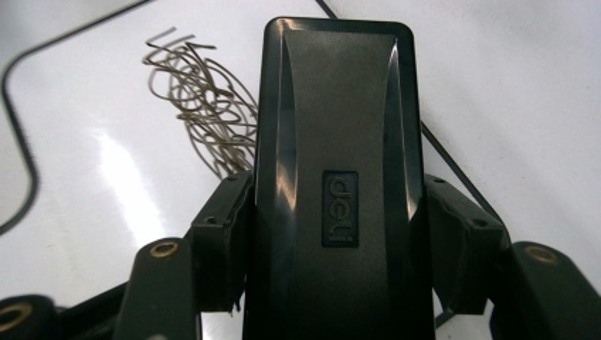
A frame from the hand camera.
The camera depth at the black eraser at (336, 142) is 8.0 centimetres.
Judging by eye, the surface at (485, 162) is 13.8 centimetres from the camera.
The z-distance from the camera to the surface at (119, 234) is 12.8 centimetres.
Depth-wise, of the surface at (238, 241) and the surface at (478, 64), the nearer is the surface at (238, 241).
From the lens, the surface at (545, 152) is about 13.9 centimetres away.
The surface at (187, 207) sits 13.0 centimetres from the camera.
Taking depth into account, the surface at (187, 207) and the black eraser at (336, 142) are 8.0 centimetres apart.
